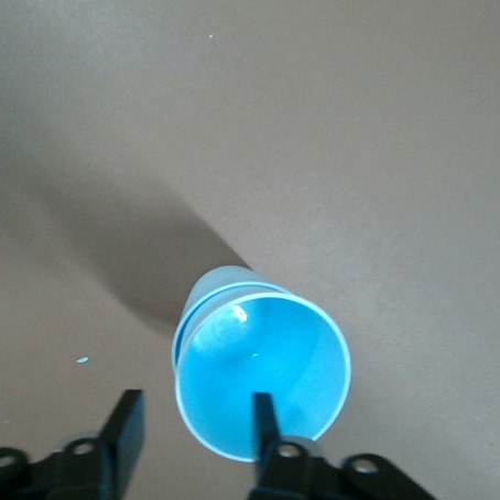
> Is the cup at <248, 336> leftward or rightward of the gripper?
My answer: right.
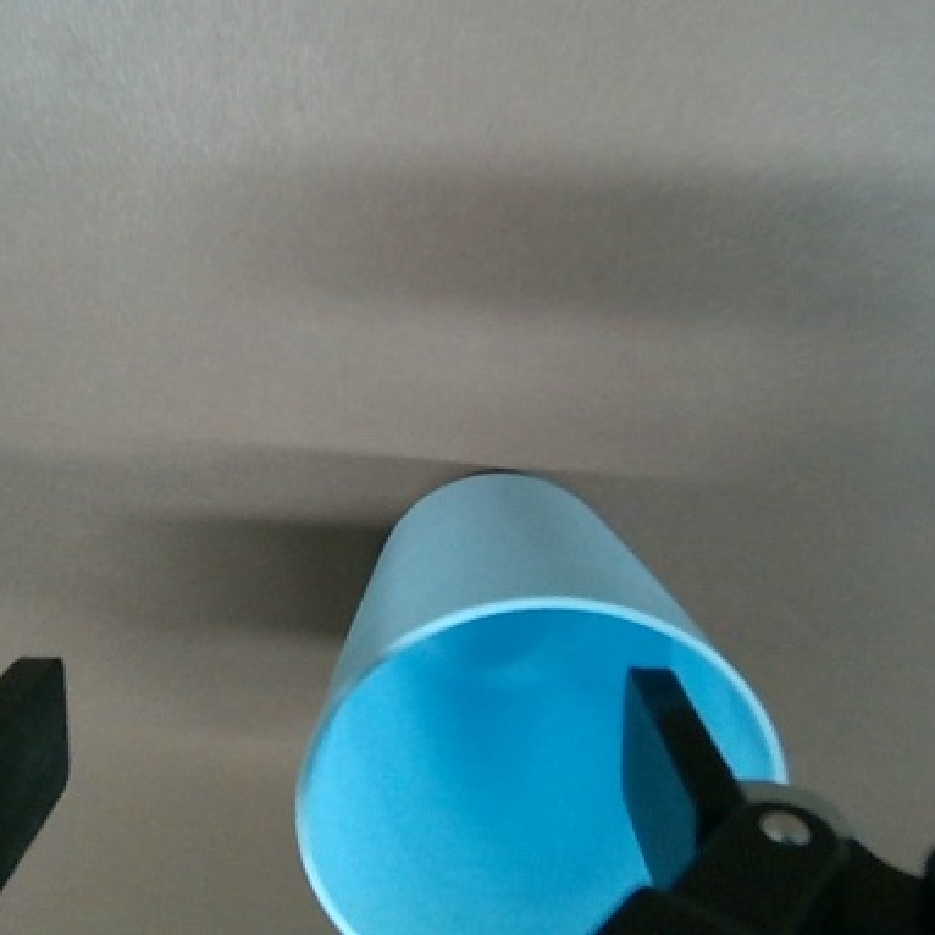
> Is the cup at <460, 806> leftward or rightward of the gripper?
My answer: right.
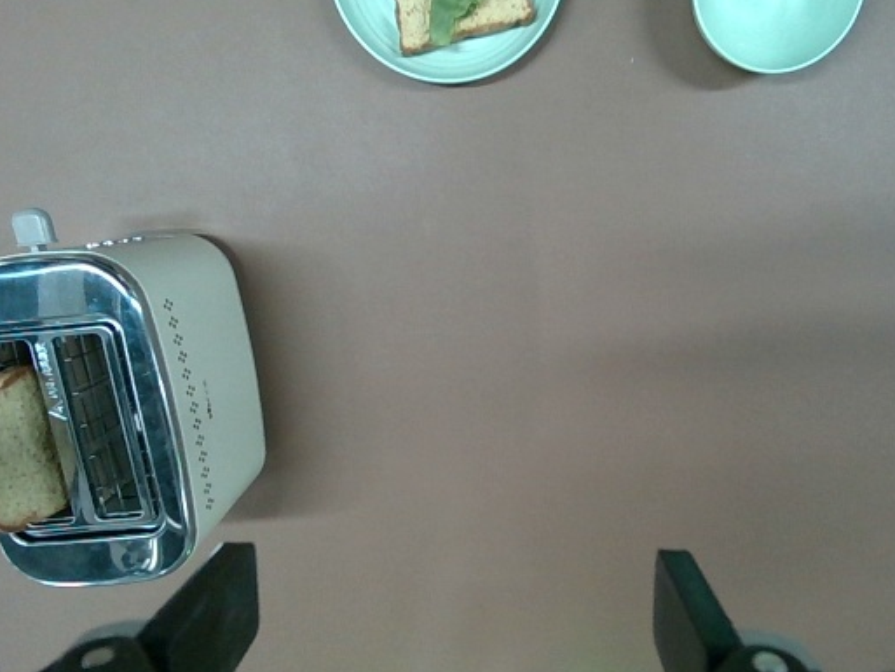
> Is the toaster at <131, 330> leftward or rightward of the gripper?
My answer: left.
